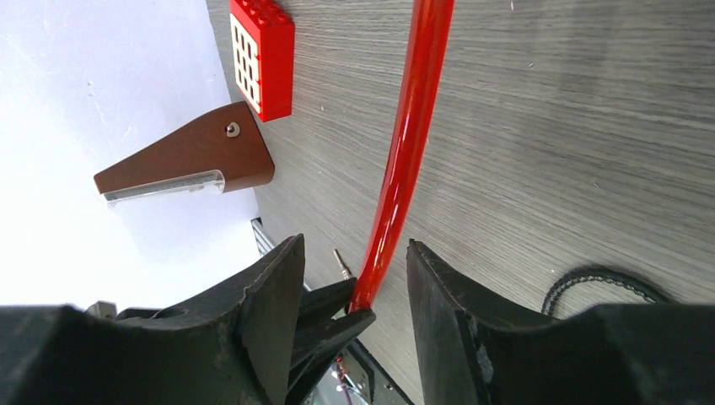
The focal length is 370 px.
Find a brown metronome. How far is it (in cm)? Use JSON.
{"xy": [212, 155], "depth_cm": 45.9}
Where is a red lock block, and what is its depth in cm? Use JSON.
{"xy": [261, 25], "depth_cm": 29.0}
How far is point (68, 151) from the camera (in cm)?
52.4
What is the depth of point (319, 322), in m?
0.194
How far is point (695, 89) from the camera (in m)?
0.110
